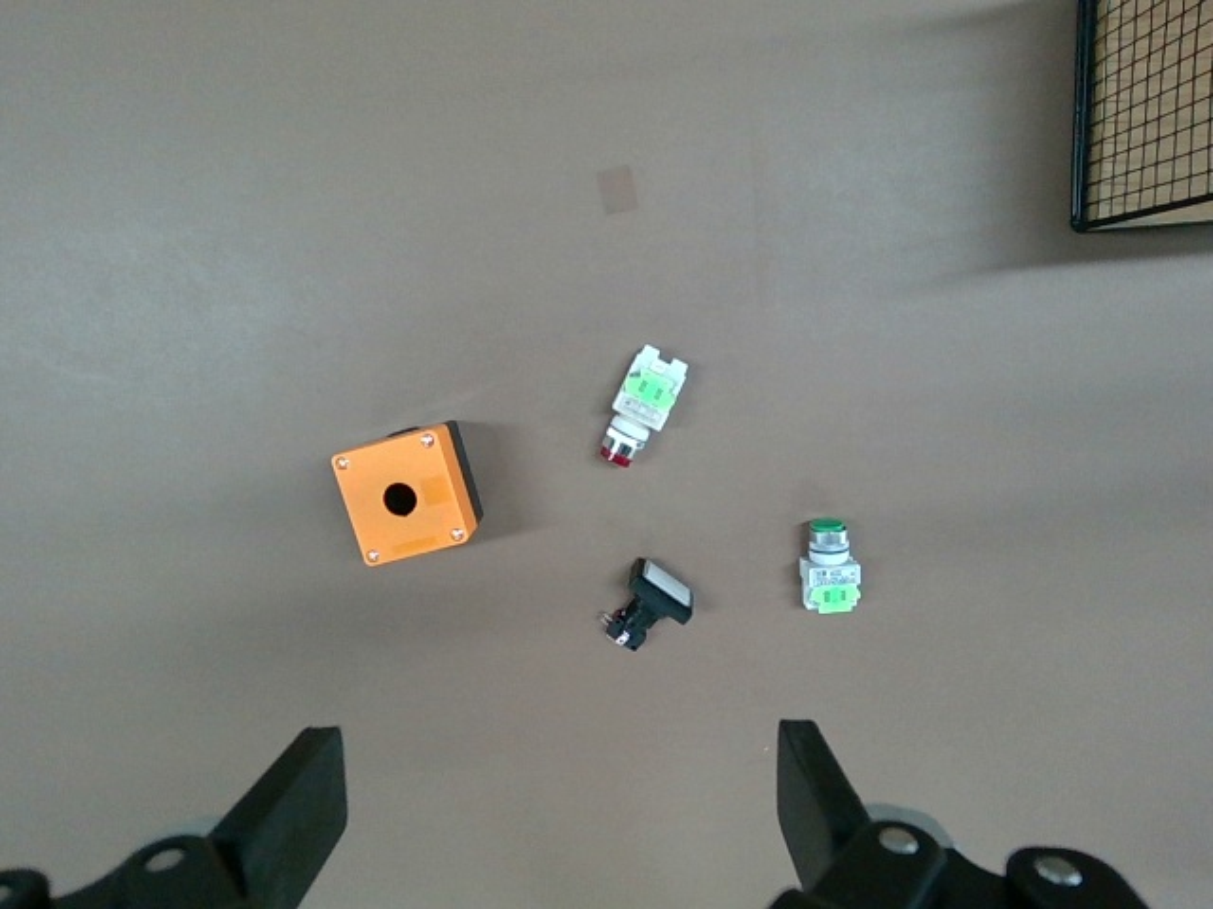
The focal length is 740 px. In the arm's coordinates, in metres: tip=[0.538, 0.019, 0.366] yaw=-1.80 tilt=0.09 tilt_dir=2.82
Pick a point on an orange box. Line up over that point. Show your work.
Orange box: at (406, 483)
Going straight down, the gripper lands at: (602, 455)
Error right in the picture ≈ -0.124 m
Error up in the picture ≈ -0.004 m
Picture right, in the arm's axes = (cos(yaw), sin(yaw)) = (cos(-1.80), sin(-1.80)) = (-0.227, -0.974)
Picture up, in the arm's axes = (-sin(yaw), cos(yaw)) = (0.974, -0.227)
Move = error right × picture right + error up × picture up = -0.124 × (-0.227, -0.974) + (-0.004) × (0.974, -0.227) = (0.024, 0.122) m
Target = tip + move = (0.538, 0.019) + (0.024, 0.122) = (0.562, 0.141) m
Distance to move = √(0.024² + 0.122²) = 0.124 m
Lined up to begin with (within 0.02 m)? 0.124 ≥ 0.02, so no
